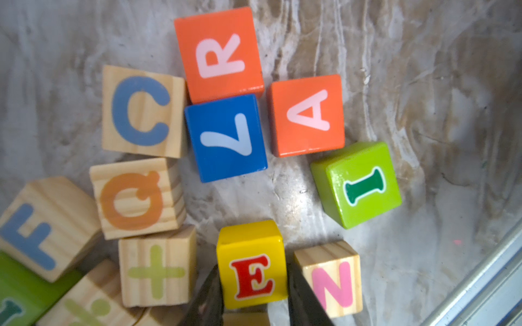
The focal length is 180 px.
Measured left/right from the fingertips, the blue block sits 1.4 centimeters left.
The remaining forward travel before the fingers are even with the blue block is 1.2 centimeters.
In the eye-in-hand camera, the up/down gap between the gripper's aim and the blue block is 6.9 centimeters up.
